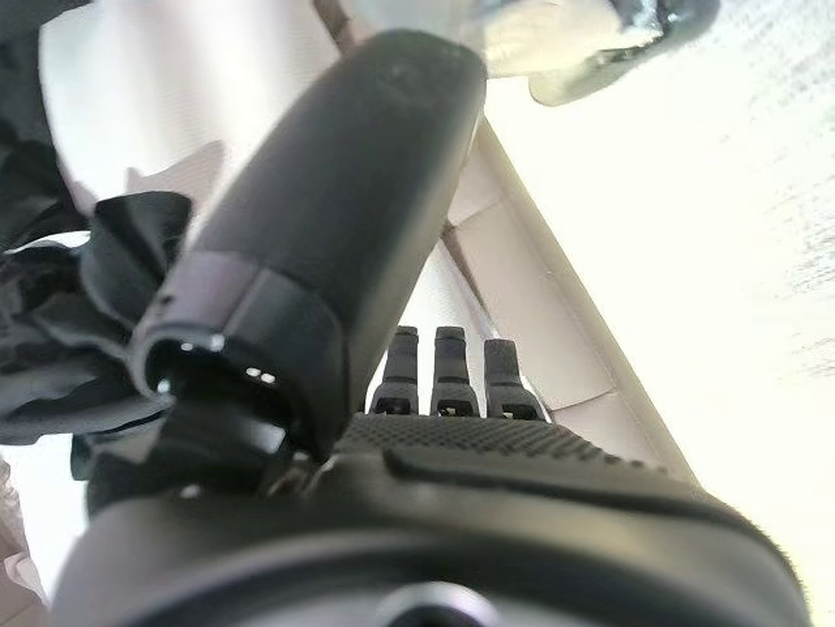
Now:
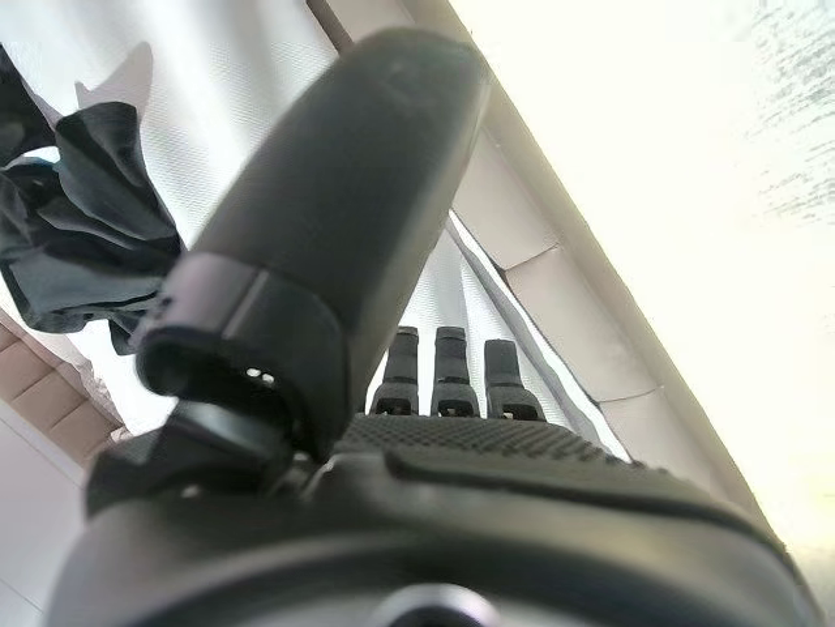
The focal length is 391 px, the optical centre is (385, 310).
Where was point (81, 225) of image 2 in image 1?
[98, 314]
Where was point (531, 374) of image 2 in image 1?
hidden
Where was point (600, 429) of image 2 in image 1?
hidden
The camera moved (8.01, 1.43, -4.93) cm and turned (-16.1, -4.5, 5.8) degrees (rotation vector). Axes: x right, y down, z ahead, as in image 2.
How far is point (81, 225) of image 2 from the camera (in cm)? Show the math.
Same point in image 1: (98, 314)
Lens distortion: small
With the camera's turn undone = (98, 314) rotated by (16.1, 4.5, -5.8) degrees = (132, 232)
Shift in x = 132 − 81 = 51 px
Pixels from centre = 132 − 385 = -253 px
Depth = (focal length × move right − pixels from centre × move ahead) ÷ shift = (391 × 8.01 − (-253) × (-4.93)) ÷ 51 = (3131.91 − 1247.29) ÷ 51 = 1884.62 ÷ 51 = 37.0 cm
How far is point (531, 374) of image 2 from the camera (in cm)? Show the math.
Same point in image 1: hidden, so can't triangulate
Depth ≈ 52.9 cm
